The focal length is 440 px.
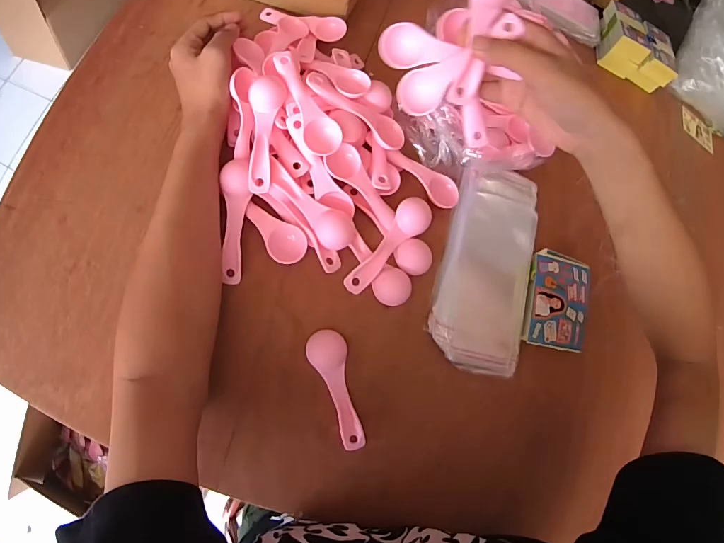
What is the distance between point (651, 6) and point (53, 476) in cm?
189.1

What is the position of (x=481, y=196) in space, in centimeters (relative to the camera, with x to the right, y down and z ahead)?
(12.4, -7.6, 43.9)

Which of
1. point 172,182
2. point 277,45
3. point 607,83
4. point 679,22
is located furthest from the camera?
point 679,22

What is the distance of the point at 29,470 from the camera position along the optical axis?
27.57 inches

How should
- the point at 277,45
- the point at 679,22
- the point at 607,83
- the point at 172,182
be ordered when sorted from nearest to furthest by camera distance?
the point at 172,182 < the point at 277,45 < the point at 607,83 < the point at 679,22

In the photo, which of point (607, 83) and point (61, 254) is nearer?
point (61, 254)

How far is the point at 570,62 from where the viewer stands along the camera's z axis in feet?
0.825

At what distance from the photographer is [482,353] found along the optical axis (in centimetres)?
40.1

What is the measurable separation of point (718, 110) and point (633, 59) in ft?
0.787

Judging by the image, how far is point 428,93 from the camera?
1.021 feet

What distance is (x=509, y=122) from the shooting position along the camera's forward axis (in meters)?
0.460

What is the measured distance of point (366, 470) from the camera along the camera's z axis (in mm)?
384

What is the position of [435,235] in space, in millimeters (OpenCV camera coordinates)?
(74, -35, 441)

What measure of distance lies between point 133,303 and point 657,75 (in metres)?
0.775

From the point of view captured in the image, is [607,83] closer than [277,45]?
No

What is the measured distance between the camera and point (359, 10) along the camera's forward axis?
500 millimetres

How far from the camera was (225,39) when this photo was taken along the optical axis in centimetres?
35.3

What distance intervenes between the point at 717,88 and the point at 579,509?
705 millimetres

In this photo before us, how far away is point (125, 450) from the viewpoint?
249 mm

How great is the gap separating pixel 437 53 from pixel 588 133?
12.8 cm

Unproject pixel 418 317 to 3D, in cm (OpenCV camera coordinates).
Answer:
(5.4, 4.5, 41.9)

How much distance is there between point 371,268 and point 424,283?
0.056 meters
